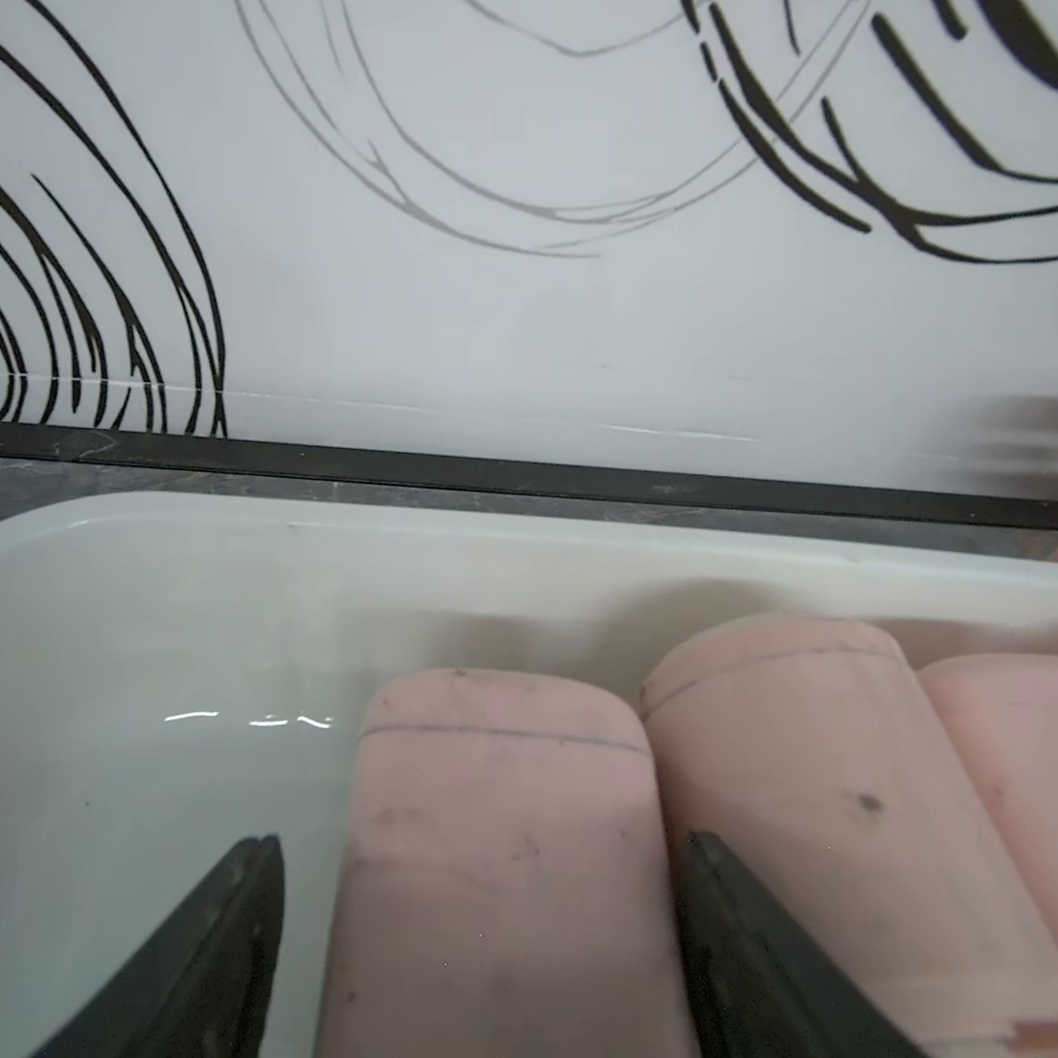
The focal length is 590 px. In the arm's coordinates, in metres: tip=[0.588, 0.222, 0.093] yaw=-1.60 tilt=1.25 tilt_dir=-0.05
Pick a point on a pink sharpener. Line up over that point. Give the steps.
Pink sharpener: pixel (501, 779)
Spot straight below the gripper: (482, 863)
Error right in the image ≈ 0.003 m
Error up in the image ≈ 0.009 m
Image right, in the arm's axes = (cos(yaw), sin(yaw)) = (cos(-1.60), sin(-1.60)) = (-0.029, -1.000)
Image up, in the arm's axes = (-sin(yaw), cos(yaw)) = (1.000, -0.029)
Move = error right × image right + error up × image up = 0.003 × (-0.029, -1.000) + 0.009 × (1.000, -0.029) = (0.009, -0.003) m
Goal = tip + move = (0.588, 0.222) + (0.009, -0.003) = (0.597, 0.219) m
Distance to move = √(0.009² + (-0.003)²) = 0.009 m
Lined up before the move (within 0.02 m)? 0.009 < 0.02, so yes
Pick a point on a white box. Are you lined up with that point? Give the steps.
White box: pixel (198, 517)
Spot straight below the gripper: (482, 863)
Error right in the image ≈ -0.066 m
Error up in the image ≈ 0.066 m
Image right, in the arm's axes = (cos(yaw), sin(yaw)) = (cos(-1.60), sin(-1.60)) = (-0.029, -1.000)
Image up, in the arm's axes = (-sin(yaw), cos(yaw)) = (1.000, -0.029)
Move = error right × image right + error up × image up = -0.066 × (-0.029, -1.000) + 0.066 × (1.000, -0.029) = (0.068, 0.064) m
Goal = tip + move = (0.588, 0.222) + (0.068, 0.064) = (0.656, 0.286) m
Distance to move = √(0.068² + 0.064²) = 0.093 m
Lined up (within 0.02 m)? 0.093 ≥ 0.02, so no
